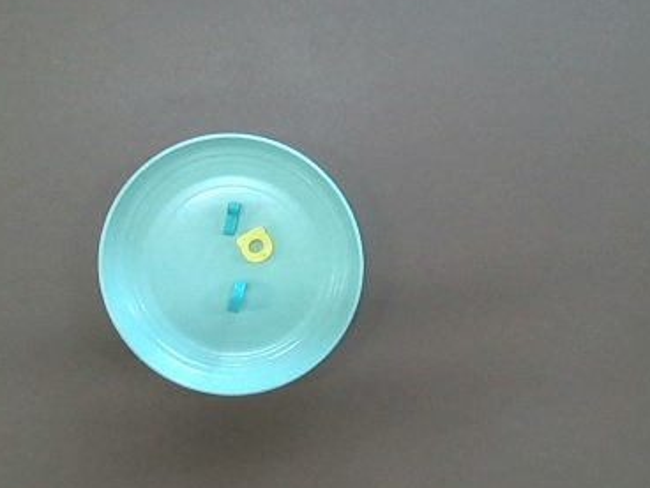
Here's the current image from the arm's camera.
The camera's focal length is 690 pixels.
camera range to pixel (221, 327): 533 millimeters.
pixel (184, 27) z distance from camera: 515 millimeters.
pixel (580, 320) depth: 563 millimeters.
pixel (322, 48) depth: 525 millimeters.
